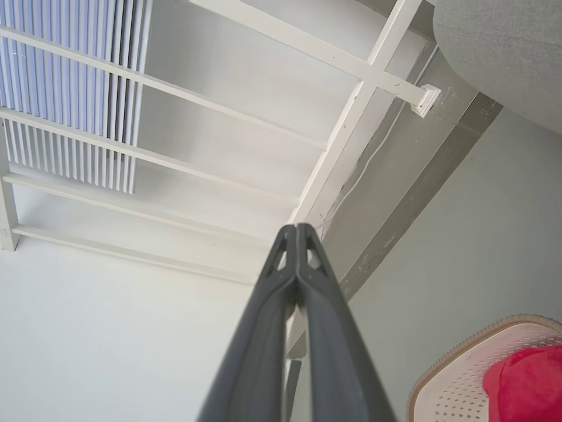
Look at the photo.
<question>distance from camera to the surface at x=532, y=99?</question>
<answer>24 centimeters.</answer>
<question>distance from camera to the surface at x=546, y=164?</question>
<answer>46 centimeters.</answer>
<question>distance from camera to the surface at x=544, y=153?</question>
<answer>47 centimeters.</answer>
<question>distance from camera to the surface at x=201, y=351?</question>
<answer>102 centimeters.</answer>
